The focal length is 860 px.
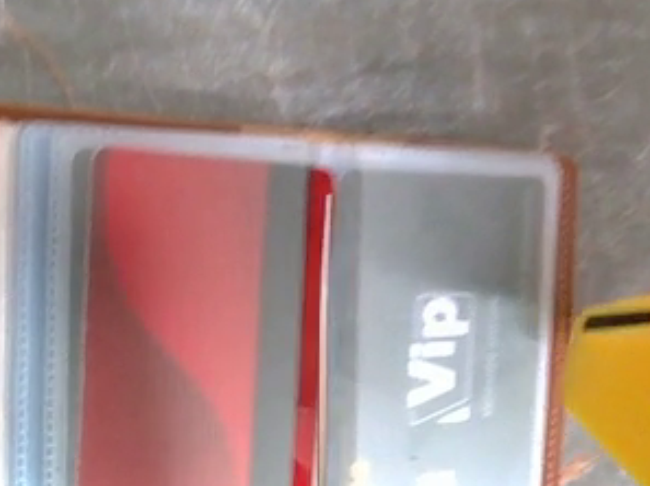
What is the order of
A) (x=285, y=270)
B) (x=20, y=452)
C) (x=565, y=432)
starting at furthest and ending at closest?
(x=565, y=432), (x=285, y=270), (x=20, y=452)

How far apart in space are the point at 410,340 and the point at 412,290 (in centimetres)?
1.1

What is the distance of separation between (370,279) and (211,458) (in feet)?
0.17

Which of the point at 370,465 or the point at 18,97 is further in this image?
the point at 370,465

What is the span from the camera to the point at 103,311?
0.502 feet

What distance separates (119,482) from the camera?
0.16 metres

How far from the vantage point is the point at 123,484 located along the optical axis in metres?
0.16

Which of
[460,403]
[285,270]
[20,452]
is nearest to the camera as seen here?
[20,452]

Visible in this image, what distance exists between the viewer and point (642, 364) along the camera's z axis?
0.523ft

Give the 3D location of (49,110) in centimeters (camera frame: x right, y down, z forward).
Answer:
(-5.0, -2.4, 15.5)

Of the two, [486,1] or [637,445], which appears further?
[486,1]

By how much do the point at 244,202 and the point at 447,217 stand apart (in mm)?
53

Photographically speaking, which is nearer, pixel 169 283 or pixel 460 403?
pixel 169 283

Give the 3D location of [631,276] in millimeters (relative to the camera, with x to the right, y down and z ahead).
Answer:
(91, 10, 256)

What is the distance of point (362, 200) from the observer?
18.4cm

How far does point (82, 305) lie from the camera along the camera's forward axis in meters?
0.15

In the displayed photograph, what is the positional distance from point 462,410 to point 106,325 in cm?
9.0

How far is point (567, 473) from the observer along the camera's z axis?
246 mm

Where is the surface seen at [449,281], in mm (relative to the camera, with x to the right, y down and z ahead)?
(28, 9, 198)

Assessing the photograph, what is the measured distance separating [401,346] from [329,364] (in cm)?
1.9

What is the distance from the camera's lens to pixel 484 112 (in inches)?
8.54

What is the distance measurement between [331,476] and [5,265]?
82mm

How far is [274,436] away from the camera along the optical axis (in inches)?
6.88
